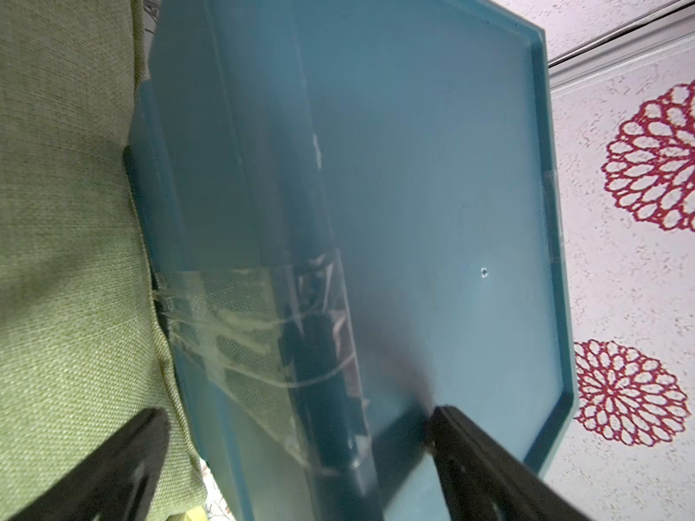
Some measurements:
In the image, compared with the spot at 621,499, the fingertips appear higher.
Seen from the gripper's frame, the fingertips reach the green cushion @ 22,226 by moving 11 centimeters left, 5 centimeters up and 5 centimeters forward.
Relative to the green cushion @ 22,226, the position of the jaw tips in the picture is lower.
